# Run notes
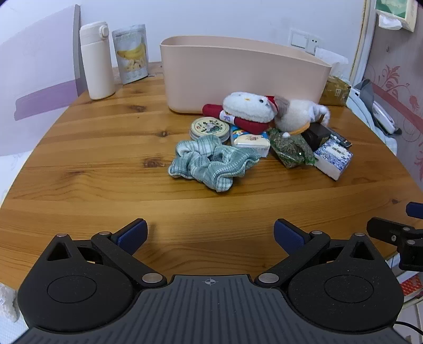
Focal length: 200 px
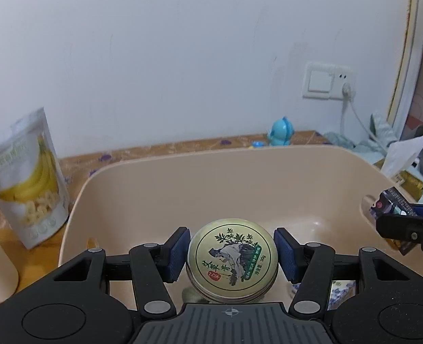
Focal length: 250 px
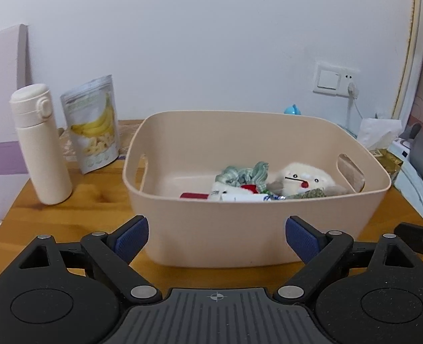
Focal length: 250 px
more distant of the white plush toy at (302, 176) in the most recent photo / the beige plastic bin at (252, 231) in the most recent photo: white plush toy
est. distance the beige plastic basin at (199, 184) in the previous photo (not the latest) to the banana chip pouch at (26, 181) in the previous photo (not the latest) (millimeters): 222
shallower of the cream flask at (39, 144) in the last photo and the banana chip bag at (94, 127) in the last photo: cream flask
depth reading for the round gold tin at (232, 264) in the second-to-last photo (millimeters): 123
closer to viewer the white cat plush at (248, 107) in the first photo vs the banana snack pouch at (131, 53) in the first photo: white cat plush
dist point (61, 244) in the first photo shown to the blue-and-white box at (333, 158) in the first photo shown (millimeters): 287
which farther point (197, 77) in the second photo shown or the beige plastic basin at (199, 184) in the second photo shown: point (197, 77) in the second photo shown
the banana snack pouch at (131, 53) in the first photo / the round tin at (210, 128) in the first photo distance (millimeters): 350
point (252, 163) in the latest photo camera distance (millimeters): 413
